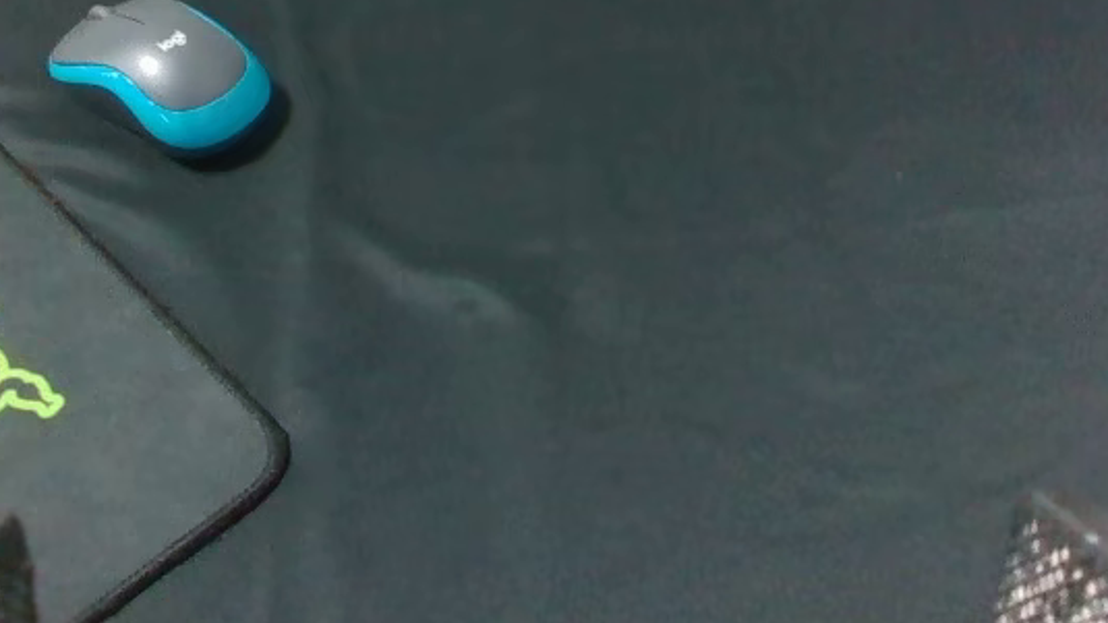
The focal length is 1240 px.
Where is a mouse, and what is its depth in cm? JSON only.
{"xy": [185, 83], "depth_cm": 46.4}
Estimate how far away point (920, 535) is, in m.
0.377
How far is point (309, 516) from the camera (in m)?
0.387
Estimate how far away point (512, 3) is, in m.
0.546
